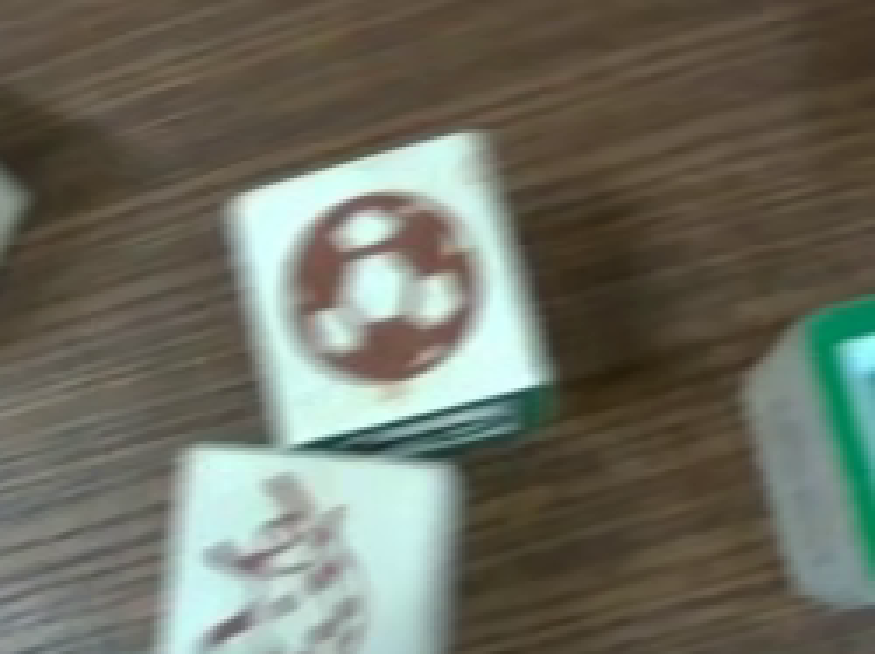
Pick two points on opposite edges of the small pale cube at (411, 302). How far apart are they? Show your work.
True size ≈ 3.1 cm
Edges: (255, 342), (526, 274)
Apparent size = √((526 - 255)² + (342 - 274)²) = 279 px
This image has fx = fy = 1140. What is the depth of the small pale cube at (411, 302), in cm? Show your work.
Distance from the camera = focal length × true size / apparent size = 1140 × 3.1 / 279 = 12.7 cm
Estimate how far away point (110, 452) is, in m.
0.163
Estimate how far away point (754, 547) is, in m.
0.145
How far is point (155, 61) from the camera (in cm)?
17.2
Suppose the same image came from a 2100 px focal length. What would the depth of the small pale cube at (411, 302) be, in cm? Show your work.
Distance from the camera = focal length × true size / apparent size = 2100 × 3.1 / 279 = 23.3 cm
